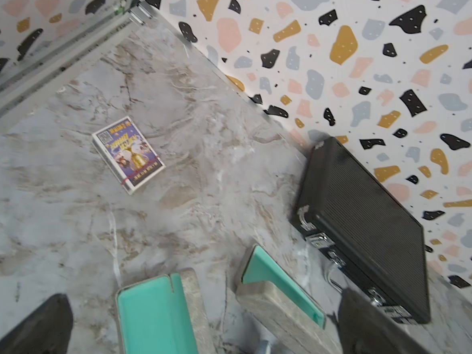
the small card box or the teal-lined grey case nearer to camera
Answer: Looks like the teal-lined grey case.
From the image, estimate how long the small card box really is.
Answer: I'd say 3.4 in.
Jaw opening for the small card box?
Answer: 2.4 in wide.
